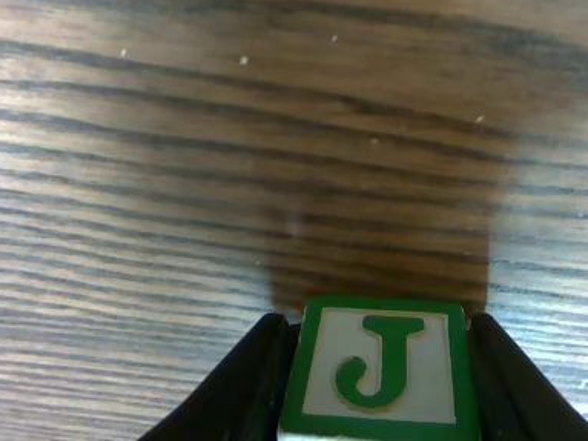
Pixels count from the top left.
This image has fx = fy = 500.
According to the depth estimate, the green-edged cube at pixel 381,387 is 8 cm from the camera.
